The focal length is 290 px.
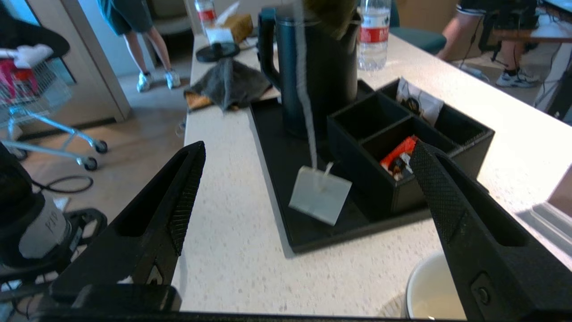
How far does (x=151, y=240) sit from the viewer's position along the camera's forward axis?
0.072m

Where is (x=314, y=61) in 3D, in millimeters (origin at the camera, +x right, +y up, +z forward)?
(39, 145, 415)

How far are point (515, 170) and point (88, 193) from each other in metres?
2.157

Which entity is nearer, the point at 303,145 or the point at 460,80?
the point at 303,145

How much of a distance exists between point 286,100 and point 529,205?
0.356 meters

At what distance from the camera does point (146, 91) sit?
3149 millimetres

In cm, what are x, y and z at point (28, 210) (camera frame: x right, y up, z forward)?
(-34.1, -6.4, 37.8)

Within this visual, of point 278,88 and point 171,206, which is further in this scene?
point 278,88

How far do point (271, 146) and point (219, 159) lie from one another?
0.091 meters

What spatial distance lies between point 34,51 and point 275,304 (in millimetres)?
2095

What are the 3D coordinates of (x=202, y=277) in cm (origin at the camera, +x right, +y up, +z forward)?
(-9.4, -12.8, 32.1)

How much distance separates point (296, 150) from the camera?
473mm

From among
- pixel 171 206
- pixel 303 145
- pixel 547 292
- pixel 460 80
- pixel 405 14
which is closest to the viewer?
pixel 547 292

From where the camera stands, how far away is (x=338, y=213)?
1.120ft

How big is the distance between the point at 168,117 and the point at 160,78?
108.4 cm

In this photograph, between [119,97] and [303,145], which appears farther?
[119,97]

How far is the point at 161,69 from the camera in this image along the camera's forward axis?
3.595 m

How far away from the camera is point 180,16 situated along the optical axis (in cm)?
375.3

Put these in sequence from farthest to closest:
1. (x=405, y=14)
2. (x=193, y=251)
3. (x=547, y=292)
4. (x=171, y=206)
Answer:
(x=405, y=14) → (x=193, y=251) → (x=171, y=206) → (x=547, y=292)

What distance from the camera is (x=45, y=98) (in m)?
1.837

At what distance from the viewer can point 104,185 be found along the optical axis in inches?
76.02

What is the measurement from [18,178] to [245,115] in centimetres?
36.8

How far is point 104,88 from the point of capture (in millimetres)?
2385
